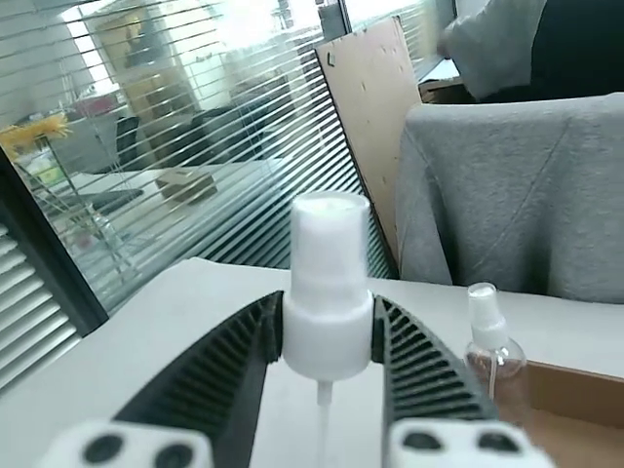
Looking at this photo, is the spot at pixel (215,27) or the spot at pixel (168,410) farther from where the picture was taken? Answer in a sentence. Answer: It's the spot at pixel (215,27).
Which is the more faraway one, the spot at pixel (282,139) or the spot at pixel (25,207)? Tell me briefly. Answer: the spot at pixel (282,139)
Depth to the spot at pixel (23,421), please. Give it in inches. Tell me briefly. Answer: Looks like 21.6 in.
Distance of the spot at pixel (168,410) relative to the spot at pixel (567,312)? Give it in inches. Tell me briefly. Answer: Close to 19.0 in.
